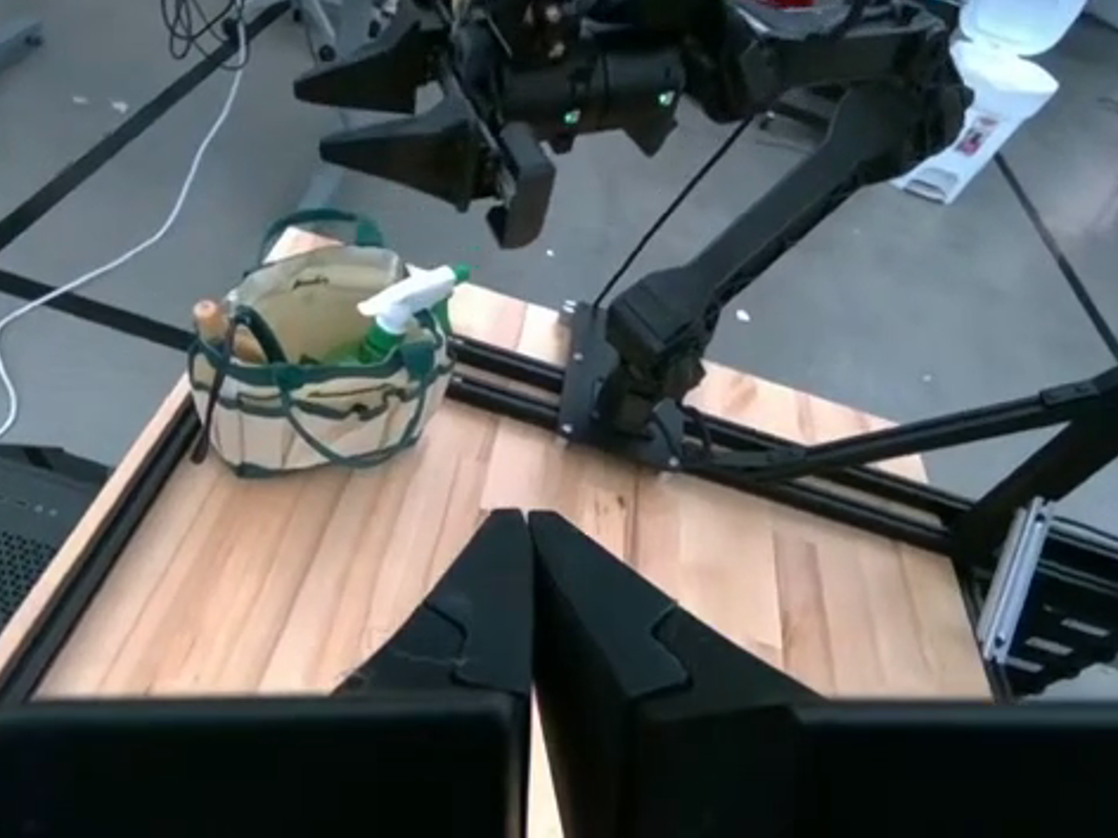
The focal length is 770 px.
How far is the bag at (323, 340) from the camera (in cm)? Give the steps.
Actual size ≈ 18.8 cm
Endpoints: (193, 351), (445, 330)
Size in pixels = √((445 − 193)² + (351 − 330)²) = 253 px
Depth = focal length × actual size ÷ size in pixels = 770 × 18.8 ÷ 253 = 57.2 cm
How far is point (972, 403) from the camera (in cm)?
248.9
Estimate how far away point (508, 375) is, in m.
0.778
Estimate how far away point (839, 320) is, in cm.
264.5
